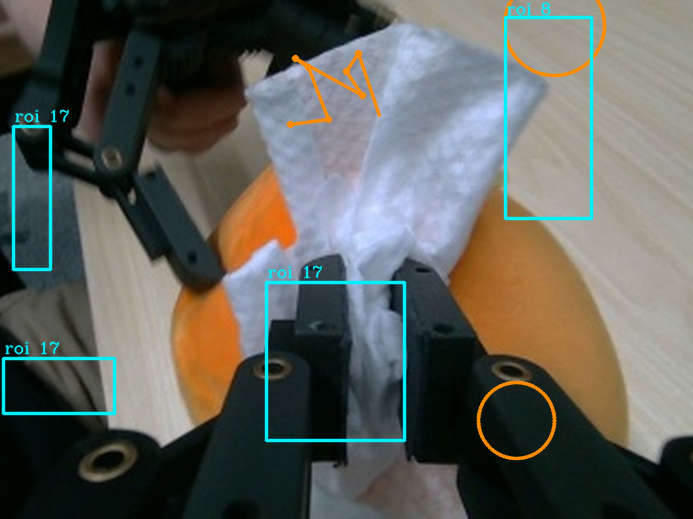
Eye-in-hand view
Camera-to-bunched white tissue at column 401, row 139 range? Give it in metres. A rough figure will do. 0.11 metres
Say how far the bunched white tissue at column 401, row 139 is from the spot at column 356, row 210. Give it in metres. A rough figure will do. 0.02 metres
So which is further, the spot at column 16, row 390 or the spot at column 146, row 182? The spot at column 16, row 390
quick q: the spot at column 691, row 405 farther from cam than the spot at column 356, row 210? Yes
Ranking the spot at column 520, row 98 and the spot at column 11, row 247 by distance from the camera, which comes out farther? The spot at column 11, row 247
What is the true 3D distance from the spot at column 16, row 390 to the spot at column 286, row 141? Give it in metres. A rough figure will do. 0.28 metres
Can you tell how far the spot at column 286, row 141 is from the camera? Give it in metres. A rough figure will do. 0.11 metres
